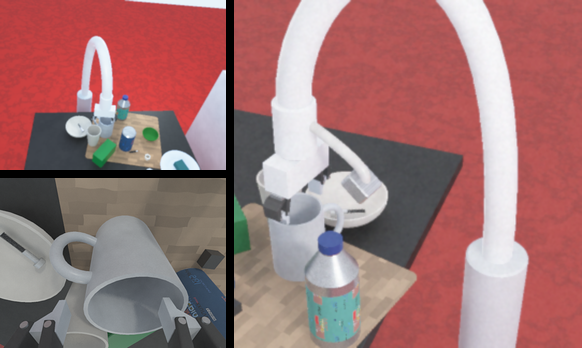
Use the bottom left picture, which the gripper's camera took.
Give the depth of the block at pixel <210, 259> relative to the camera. Roughly 7.1 inches
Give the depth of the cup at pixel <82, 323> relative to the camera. Roughly 5.2 inches
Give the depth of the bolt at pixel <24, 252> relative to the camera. Roughly 6.5 inches
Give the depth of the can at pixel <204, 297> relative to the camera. Roughly 6.3 inches
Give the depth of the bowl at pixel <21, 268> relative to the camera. Roughly 7.6 inches
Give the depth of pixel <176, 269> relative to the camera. Roughly 8.2 inches
